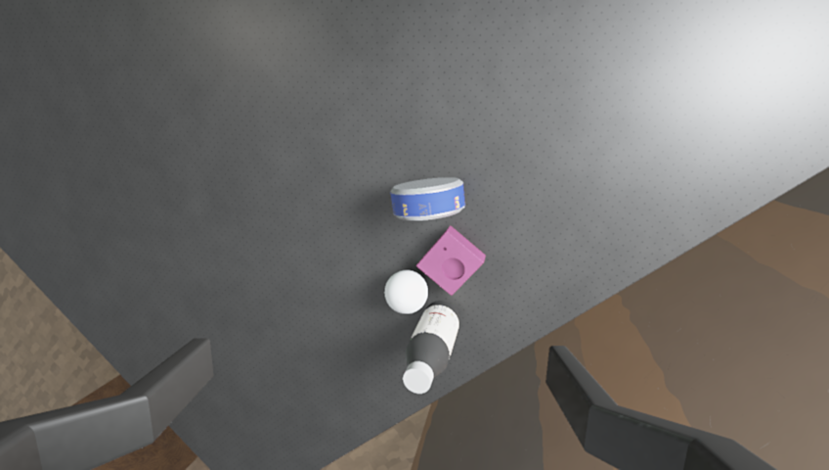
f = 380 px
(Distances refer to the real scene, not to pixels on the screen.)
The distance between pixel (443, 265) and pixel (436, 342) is 10 cm.
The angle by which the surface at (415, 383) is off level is 0 deg.
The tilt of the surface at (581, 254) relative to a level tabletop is 0 deg.
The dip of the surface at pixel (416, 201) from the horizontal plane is 2 deg.
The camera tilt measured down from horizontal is 68 deg.
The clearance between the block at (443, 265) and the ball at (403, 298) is 1 cm.
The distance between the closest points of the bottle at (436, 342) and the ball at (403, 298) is 1 cm.
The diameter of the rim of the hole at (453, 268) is 3 cm.
